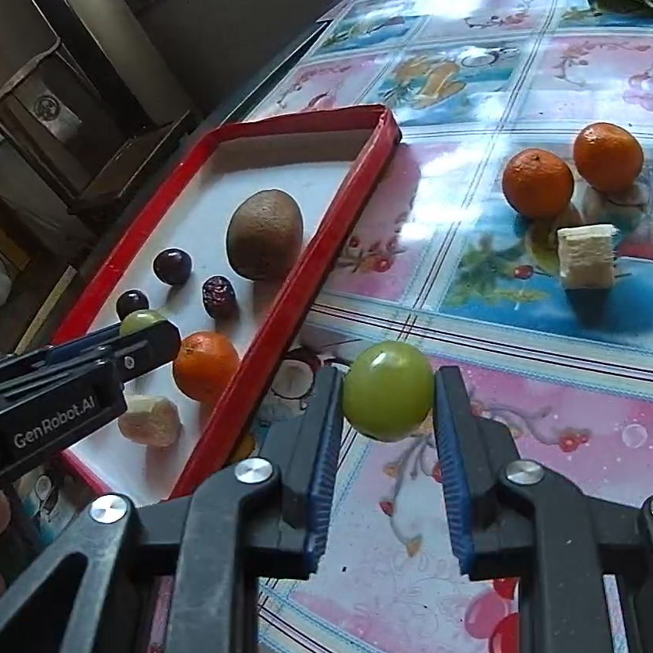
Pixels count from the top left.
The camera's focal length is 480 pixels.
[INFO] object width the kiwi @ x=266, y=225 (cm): 4
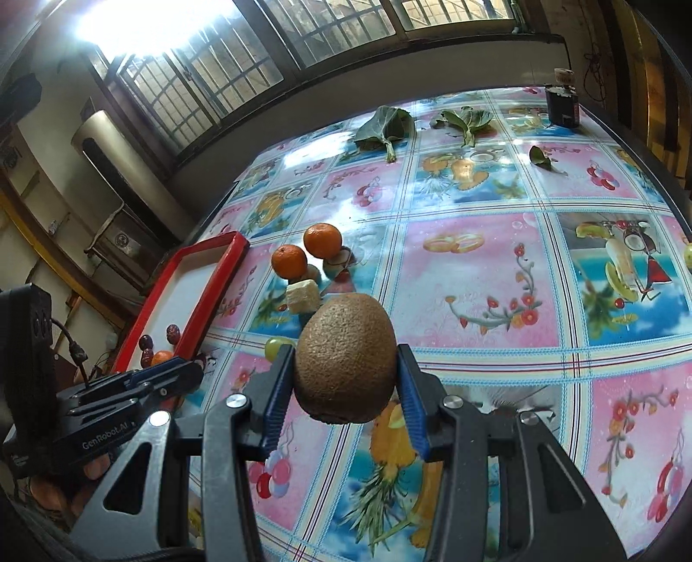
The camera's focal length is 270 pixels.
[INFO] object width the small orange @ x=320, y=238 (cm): 4
